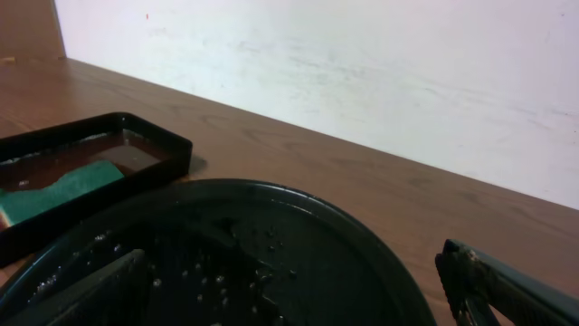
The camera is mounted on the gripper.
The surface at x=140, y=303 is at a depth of 9 cm.
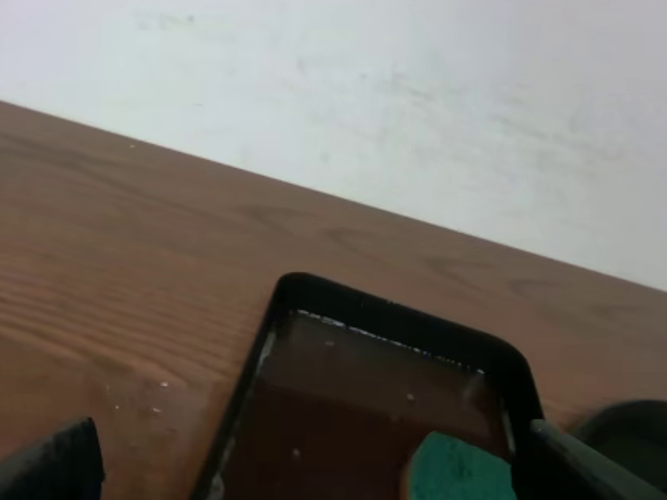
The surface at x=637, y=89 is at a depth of 55 cm.
